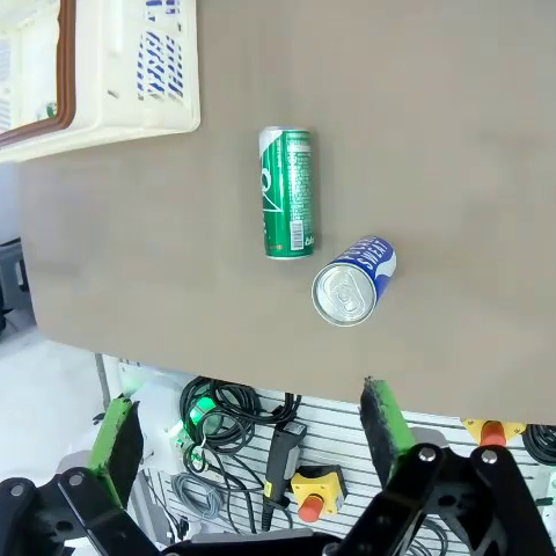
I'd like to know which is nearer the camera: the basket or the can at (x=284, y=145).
It looks like the can is nearer.

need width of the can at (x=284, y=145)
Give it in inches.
It's about 1.9 inches across.

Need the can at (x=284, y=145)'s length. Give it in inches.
Estimated 5.0 inches.

